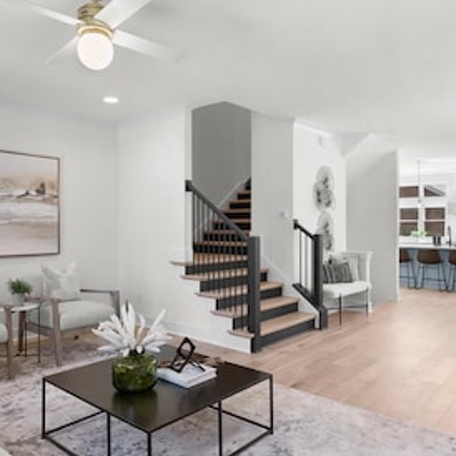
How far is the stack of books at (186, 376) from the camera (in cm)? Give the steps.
Opposite edges: (157, 377), (216, 370)
Physical span ~ 35.5 cm
Span in pixels = sqrt((216 - 157)**2 + (377 - 370)**2) = 59 px
Focal length ~ 450 px
Depth = focal length * physical span / span in pixels = 450 * 35.5 / 59 = 270.8 cm
